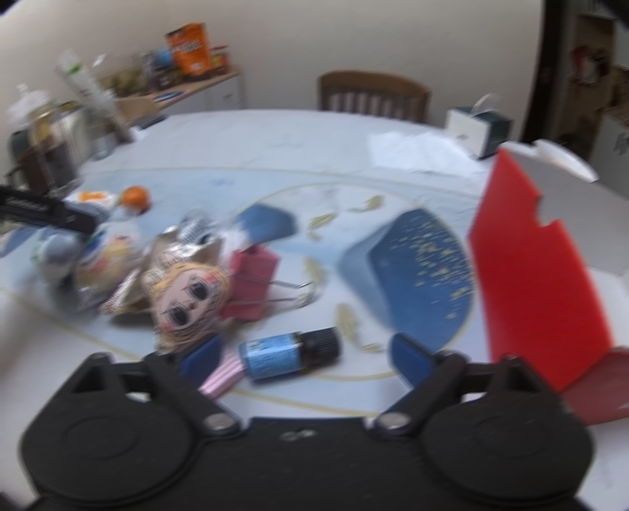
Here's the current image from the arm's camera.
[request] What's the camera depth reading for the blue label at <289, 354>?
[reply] ~171 millimeters
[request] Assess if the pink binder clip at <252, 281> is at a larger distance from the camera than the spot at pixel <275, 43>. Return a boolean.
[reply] false
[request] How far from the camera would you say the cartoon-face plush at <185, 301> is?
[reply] ~158 millimeters
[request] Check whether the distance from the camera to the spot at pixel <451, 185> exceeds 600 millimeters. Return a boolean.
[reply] false
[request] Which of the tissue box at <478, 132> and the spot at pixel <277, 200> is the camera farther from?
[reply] the tissue box at <478, 132>
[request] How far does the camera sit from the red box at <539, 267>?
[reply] ~140 millimeters
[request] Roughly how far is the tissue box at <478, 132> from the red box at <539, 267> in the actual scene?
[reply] ~389 millimeters
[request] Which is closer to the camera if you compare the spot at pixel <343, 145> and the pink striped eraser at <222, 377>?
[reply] the pink striped eraser at <222, 377>
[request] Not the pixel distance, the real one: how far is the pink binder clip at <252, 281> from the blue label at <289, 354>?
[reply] ~56 millimeters
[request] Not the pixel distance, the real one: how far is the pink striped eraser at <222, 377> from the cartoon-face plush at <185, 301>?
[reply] ~57 millimeters
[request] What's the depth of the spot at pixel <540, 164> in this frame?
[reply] ~199 millimeters
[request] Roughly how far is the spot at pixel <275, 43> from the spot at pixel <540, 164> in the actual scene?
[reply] ~1192 millimeters
